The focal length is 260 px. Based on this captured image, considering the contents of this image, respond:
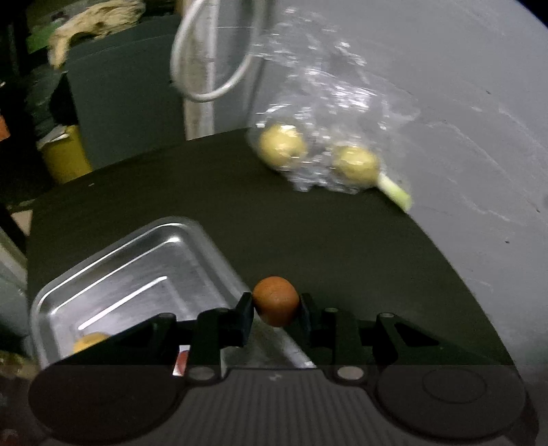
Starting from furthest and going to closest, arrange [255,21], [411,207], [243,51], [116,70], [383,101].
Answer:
1. [116,70]
2. [243,51]
3. [255,21]
4. [411,207]
5. [383,101]

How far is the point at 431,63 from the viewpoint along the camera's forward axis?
0.633 feet

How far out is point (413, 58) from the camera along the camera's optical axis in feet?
0.683

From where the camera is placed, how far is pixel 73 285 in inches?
7.21

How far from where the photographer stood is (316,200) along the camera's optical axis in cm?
30.2

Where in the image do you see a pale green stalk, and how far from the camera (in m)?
(395, 190), 0.308 m

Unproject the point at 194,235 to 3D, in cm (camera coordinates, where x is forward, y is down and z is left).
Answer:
(22.7, 0.2, 7.6)

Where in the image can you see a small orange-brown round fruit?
(276, 305)

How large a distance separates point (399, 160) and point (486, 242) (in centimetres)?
15.5

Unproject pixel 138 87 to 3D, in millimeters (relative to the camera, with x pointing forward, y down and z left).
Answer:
(705, -528, 494)

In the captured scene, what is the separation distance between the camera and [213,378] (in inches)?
2.14

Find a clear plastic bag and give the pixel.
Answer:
[321,113]

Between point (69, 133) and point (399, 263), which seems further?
point (69, 133)

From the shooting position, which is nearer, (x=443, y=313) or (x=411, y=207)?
(x=443, y=313)

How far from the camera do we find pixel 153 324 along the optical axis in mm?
84

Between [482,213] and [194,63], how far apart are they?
2.004ft

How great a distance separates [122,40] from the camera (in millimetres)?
535

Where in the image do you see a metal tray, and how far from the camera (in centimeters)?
[137, 271], 21.3 centimeters

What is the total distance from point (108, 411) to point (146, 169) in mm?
317

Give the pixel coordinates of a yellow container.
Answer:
(66,158)

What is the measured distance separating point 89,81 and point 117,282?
832mm

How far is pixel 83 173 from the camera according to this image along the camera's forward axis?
1167 millimetres
